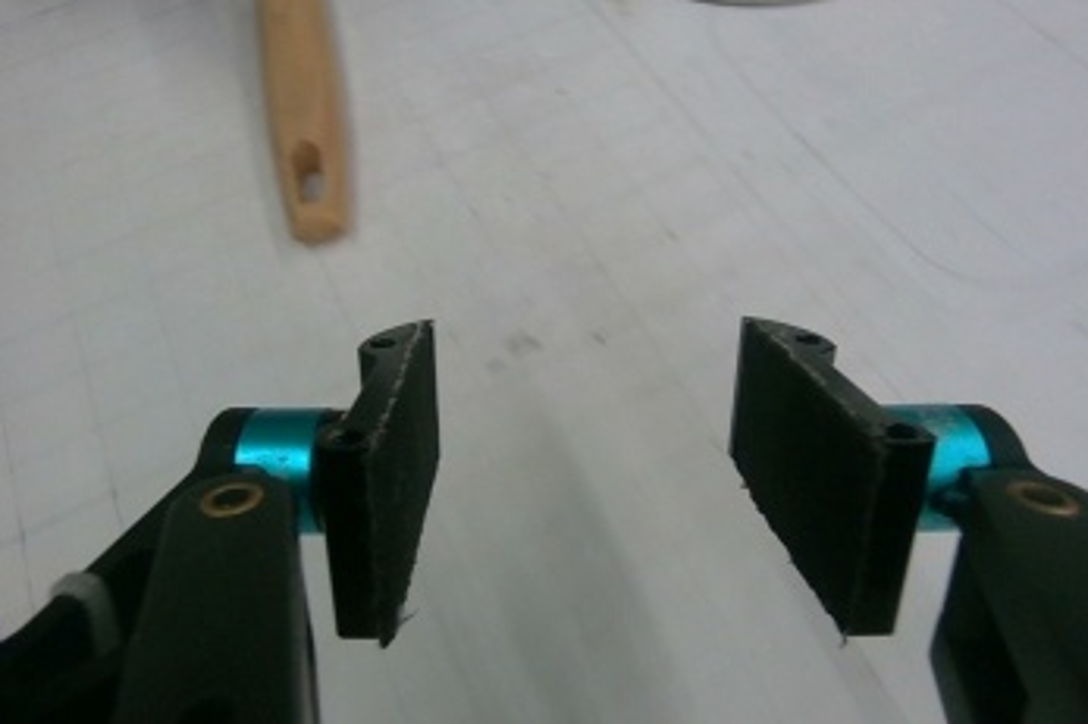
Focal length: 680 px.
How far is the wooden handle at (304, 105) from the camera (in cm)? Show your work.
Real size: about 2.2 cm
Edges: (267, 109), (339, 103)
Apparent size = sqrt((339 - 267)^2 + (109 - 103)^2) = 72 px
Depth = focal length * real size / apparent size = 680 * 2.2 / 72 = 20.8 cm
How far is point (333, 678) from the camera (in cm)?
15.2
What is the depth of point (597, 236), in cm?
20.3
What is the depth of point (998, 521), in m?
0.060
